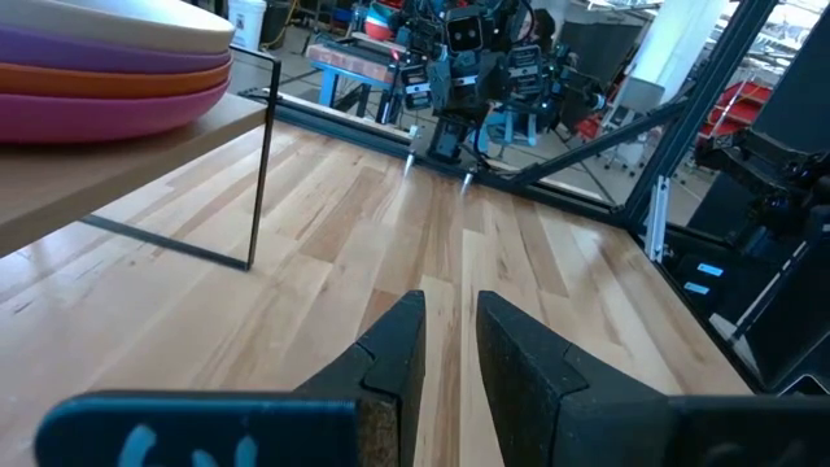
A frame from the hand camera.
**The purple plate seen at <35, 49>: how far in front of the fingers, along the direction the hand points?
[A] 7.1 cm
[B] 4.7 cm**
B

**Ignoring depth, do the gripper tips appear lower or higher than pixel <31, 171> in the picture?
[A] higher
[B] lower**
B

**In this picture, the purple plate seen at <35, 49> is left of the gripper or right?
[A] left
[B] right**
A

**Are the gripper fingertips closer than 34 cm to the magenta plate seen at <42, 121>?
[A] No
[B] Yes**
B

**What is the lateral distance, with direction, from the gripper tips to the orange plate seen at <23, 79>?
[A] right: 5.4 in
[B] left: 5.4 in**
B

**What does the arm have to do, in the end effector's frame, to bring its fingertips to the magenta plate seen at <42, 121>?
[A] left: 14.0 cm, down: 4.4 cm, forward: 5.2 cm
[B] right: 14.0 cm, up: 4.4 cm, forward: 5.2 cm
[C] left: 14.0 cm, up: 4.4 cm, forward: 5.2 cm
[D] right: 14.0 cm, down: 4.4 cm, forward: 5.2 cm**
C

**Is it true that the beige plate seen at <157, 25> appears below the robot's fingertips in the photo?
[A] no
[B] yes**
A

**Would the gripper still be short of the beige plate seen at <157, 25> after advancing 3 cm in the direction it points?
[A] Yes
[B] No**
A

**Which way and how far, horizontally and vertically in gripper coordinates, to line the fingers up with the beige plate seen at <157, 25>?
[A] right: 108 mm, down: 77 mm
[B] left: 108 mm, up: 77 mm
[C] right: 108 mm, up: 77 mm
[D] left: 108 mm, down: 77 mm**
B

